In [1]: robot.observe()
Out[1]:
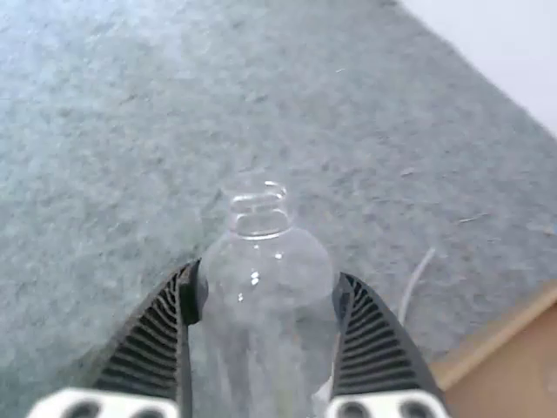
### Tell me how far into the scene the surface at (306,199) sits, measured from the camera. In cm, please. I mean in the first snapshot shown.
It's roughly 30.4 cm from the lens.

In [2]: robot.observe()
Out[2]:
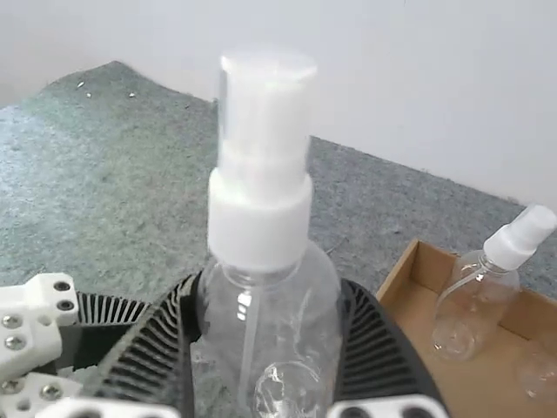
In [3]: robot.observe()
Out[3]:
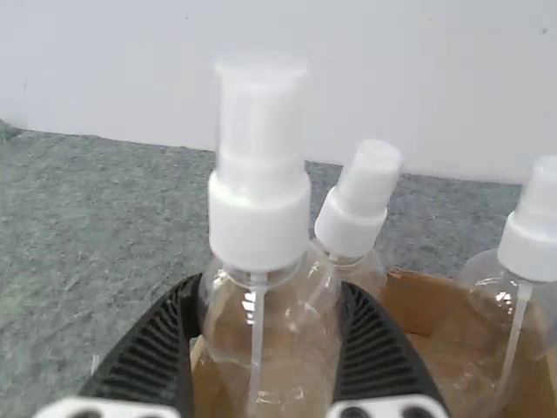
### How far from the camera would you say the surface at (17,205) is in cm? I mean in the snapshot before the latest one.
Roughly 44.4 cm.

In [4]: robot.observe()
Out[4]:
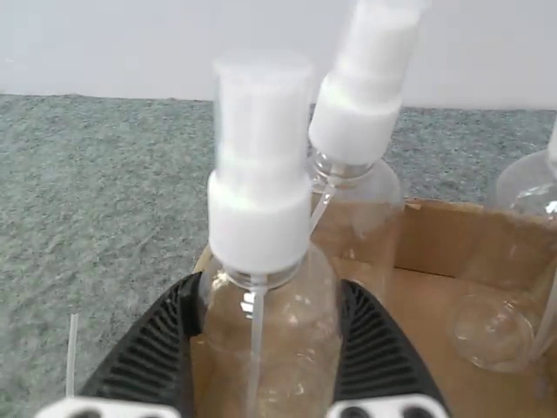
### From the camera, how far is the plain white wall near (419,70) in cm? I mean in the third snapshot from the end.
Close to 42.7 cm.

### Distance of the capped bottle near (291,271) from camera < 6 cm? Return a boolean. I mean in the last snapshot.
false

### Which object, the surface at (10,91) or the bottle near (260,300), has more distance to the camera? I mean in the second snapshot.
The surface at (10,91) is farther.

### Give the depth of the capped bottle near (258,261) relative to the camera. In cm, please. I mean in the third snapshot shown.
8.2 cm from the camera.

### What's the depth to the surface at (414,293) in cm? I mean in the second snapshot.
Roughly 35.8 cm from the viewpoint.

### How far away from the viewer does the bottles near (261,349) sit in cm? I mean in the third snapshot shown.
Approximately 10.4 cm.

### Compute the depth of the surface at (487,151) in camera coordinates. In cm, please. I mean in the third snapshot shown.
The depth is 35.6 cm.

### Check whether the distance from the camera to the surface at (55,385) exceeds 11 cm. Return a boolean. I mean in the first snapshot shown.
true

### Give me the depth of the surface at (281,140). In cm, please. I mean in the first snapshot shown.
Maybe 33.2 cm.

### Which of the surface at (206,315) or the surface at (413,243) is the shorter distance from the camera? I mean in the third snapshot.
The surface at (206,315) is in front.

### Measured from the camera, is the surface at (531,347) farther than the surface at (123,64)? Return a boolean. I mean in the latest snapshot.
false

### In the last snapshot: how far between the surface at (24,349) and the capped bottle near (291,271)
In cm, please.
I'd say 19.0 cm.

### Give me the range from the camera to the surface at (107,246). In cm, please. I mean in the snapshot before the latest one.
Depth: 31.3 cm.

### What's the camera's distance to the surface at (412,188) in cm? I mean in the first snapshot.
It's about 33.2 cm away.

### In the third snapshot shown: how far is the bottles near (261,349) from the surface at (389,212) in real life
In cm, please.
25.9 cm

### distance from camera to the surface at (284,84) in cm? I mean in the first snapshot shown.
Around 37.1 cm.

